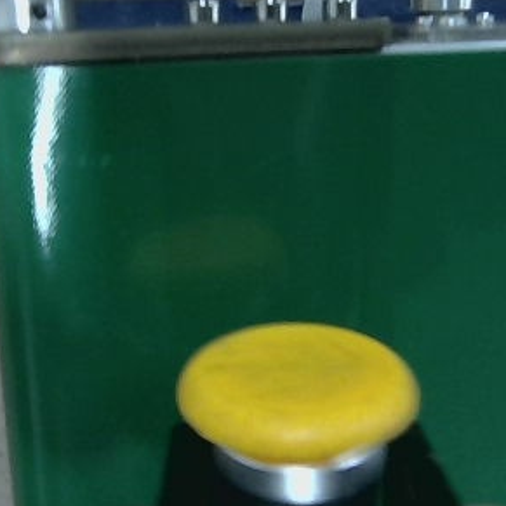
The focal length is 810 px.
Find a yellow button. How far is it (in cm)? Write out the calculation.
Pixel: (310, 395)
Endpoints: (178, 394), (418, 394)
Apparent size = 418 - 178 = 240 px
Physical size ≈ 4.3 cm
Distance from the camera = focal length * physical size / apparent size = 810 * 4.3 / 240 = 14.5 cm
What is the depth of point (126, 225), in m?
0.153
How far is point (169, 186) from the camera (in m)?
0.153
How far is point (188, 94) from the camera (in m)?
0.150
